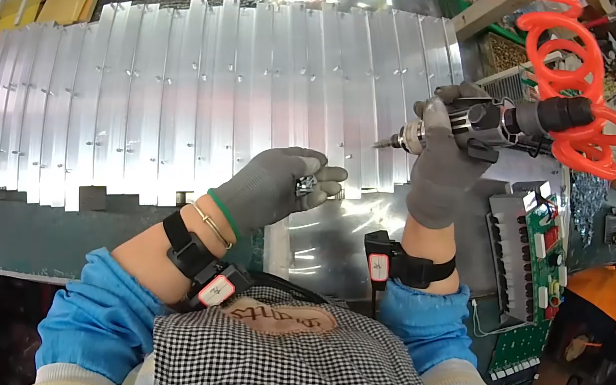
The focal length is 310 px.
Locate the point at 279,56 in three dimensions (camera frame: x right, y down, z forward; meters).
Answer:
(-0.036, -0.190, 0.400)

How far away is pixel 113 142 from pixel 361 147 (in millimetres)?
340

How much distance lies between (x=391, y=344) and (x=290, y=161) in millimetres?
214

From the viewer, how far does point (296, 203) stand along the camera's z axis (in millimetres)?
363

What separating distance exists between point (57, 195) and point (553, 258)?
35.77 inches

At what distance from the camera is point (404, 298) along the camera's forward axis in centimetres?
32.3

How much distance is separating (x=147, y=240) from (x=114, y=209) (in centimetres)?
23.5

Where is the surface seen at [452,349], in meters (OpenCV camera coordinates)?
(0.160, 0.164, 0.274)

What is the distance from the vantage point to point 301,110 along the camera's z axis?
1.328ft

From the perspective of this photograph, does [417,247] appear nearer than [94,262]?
No

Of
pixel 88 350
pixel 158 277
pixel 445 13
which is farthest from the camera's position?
pixel 445 13

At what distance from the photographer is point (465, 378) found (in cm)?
23.1

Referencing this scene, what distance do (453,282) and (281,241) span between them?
274mm

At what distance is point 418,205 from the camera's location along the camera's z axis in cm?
30.1

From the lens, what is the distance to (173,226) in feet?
0.92

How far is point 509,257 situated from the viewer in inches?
21.60

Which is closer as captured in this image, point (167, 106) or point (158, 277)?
point (158, 277)

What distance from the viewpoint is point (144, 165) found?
360 mm

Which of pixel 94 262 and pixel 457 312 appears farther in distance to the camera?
pixel 457 312

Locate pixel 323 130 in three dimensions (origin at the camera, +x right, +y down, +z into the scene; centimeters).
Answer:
(2.2, -8.4, 41.1)

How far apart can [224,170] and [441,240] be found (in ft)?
0.89

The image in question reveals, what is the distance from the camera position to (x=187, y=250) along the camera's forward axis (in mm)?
275

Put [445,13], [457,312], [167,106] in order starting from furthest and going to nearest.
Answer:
1. [445,13]
2. [167,106]
3. [457,312]
